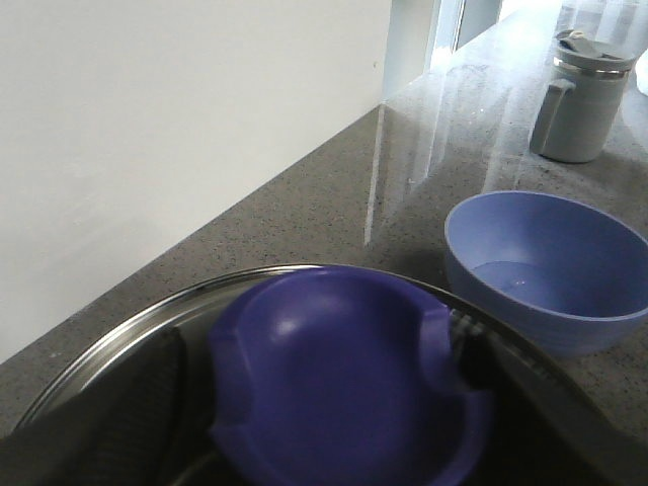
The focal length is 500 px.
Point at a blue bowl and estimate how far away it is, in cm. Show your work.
Position in the image: (342, 392)
Endpoints: (215, 376), (460, 376)
Apparent size = 460 - 215 = 245 px
Real size: about 5.3 cm
Depth = focal length * real size / apparent size = 500 * 5.3 / 245 = 10.8 cm
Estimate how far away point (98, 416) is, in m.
0.08
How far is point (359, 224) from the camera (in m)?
0.49
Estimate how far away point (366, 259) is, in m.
0.44
